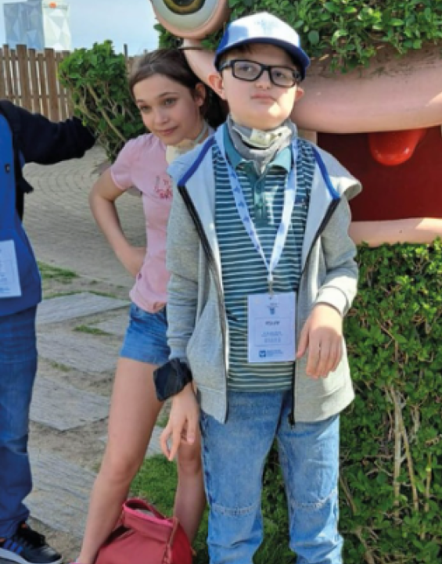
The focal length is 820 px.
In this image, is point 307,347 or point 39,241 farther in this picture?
point 39,241

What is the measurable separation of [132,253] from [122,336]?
338 centimetres

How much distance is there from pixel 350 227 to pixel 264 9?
0.63 metres

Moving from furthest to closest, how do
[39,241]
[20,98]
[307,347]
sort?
[20,98]
[39,241]
[307,347]

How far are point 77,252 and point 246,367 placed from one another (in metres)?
7.13

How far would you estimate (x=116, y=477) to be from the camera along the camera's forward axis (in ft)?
8.77

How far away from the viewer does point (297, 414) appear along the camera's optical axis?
6.72 ft

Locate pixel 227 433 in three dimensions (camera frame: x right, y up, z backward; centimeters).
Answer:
(2, -38, -208)

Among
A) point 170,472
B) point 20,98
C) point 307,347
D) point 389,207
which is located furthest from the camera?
point 20,98

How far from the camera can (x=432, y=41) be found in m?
2.13

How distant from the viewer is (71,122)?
2959mm

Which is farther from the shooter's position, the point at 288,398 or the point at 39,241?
the point at 39,241

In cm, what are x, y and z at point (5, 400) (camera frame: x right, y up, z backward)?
(-73, -40, -287)

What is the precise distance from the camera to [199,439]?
2530 mm

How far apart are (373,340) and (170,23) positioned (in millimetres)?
1051

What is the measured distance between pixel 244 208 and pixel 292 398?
1.61ft

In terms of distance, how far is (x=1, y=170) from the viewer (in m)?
2.74

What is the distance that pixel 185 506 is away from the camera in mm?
2775

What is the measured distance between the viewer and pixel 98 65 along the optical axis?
281cm

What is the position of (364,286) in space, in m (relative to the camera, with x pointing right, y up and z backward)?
(0.40, -0.01, -2.27)

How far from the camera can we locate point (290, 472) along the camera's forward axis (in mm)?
2169

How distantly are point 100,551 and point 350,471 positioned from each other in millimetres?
881

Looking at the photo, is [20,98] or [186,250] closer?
[186,250]
